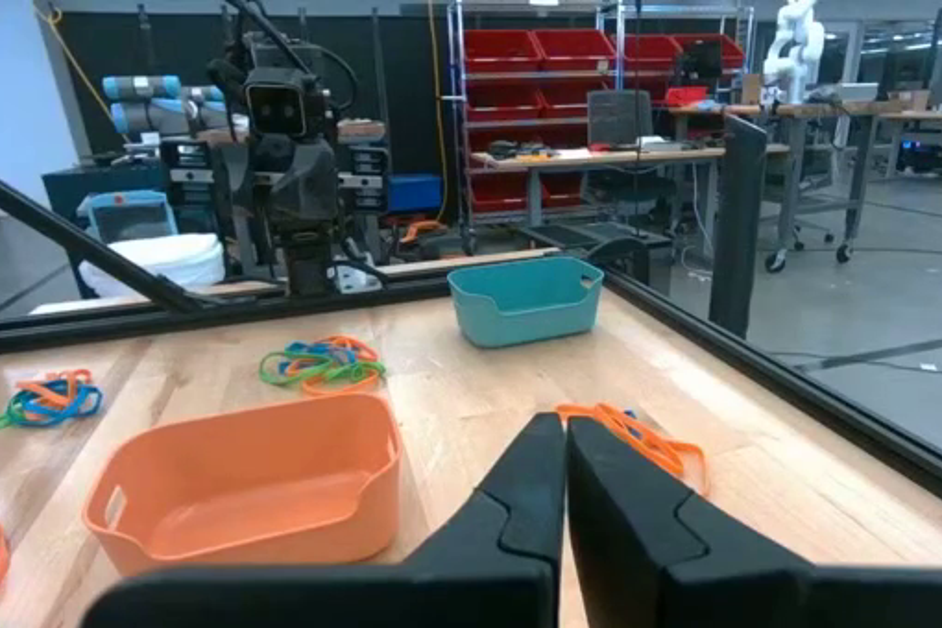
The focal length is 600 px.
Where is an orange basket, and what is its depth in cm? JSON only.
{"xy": [261, 486], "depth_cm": 38.3}
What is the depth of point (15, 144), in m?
3.185
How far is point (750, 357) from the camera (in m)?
0.532
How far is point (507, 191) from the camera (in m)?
3.816
